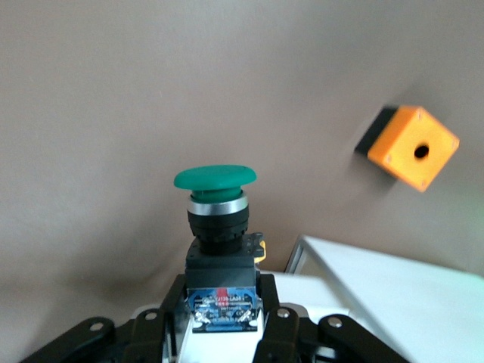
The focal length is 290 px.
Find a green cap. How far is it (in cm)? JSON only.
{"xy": [215, 178], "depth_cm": 13.4}
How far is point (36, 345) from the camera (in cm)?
39.2
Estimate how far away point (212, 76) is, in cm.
32.8
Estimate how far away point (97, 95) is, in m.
0.313
